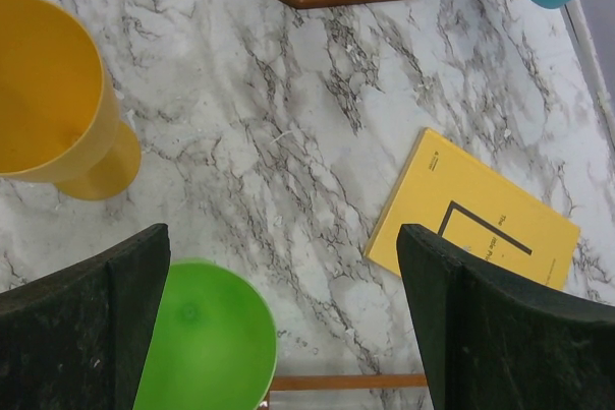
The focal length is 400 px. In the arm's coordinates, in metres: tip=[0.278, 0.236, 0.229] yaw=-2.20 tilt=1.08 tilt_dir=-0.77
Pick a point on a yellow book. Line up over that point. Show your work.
Yellow book: at (448, 192)
Going straight down, the gripper lands at: (225, 245)
Offset right in the image ~ 0.218 m
Offset up in the image ~ 0.052 m
Image right, in the arm's axes = (cos(yaw), sin(yaw)) = (cos(-2.20), sin(-2.20)) = (-0.589, -0.808)
Image up, in the arm's axes = (-sin(yaw), cos(yaw)) = (0.808, -0.589)
Move = offset right * image right + offset up * image up = 0.218 * (-0.589, -0.808) + 0.052 * (0.808, -0.589) = (-0.086, -0.207) m
Goal = tip + move = (0.278, 0.236) + (-0.086, -0.207) = (0.192, 0.029) m
Length of the move = sqrt((-0.086)**2 + (-0.207)**2) = 0.224 m
Lined up before moving (within 0.02 m)? 0.224 >= 0.02, so no
